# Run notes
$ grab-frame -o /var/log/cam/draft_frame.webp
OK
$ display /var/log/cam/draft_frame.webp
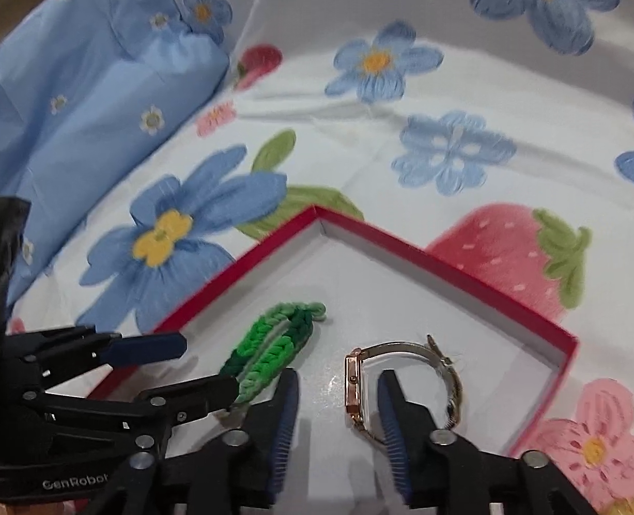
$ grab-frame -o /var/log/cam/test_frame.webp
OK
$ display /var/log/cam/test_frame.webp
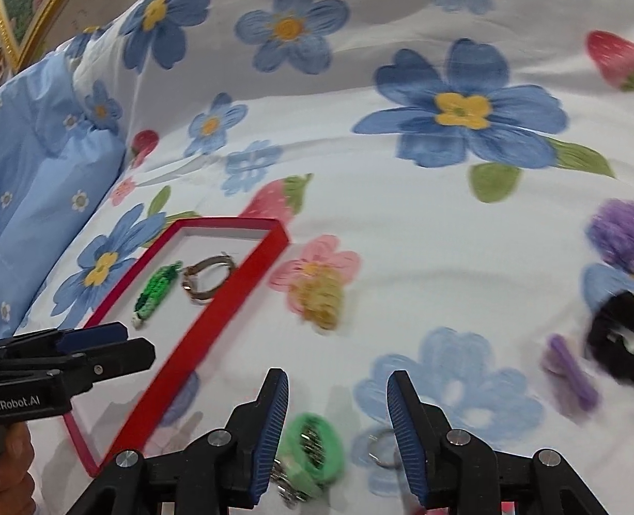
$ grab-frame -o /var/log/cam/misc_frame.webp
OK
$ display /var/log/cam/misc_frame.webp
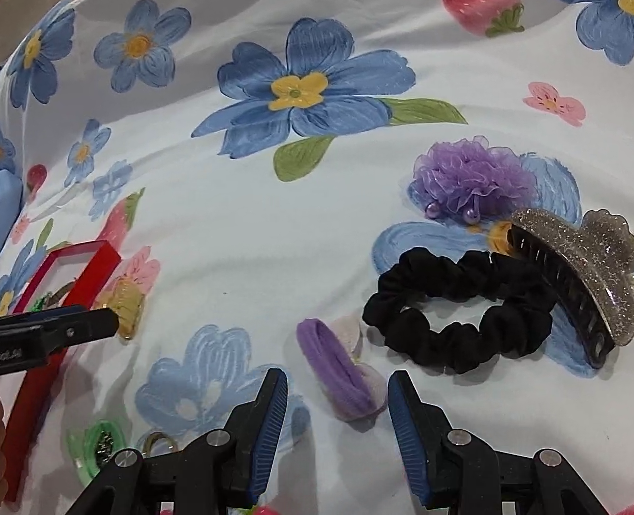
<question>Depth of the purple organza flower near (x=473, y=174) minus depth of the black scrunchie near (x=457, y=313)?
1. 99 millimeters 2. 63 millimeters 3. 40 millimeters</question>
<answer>3</answer>
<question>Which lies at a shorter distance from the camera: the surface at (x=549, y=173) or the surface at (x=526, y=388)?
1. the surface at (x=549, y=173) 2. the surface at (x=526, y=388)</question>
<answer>2</answer>
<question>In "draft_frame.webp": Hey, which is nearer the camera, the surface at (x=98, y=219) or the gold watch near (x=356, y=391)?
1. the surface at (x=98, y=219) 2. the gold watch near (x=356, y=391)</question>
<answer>2</answer>
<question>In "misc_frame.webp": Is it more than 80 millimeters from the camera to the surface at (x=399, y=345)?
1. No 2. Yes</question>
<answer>2</answer>
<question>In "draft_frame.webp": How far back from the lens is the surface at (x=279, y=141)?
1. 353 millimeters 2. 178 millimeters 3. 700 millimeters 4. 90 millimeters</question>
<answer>1</answer>
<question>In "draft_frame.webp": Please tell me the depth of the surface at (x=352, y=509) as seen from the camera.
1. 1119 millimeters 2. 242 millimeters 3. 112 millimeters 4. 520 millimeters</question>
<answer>3</answer>
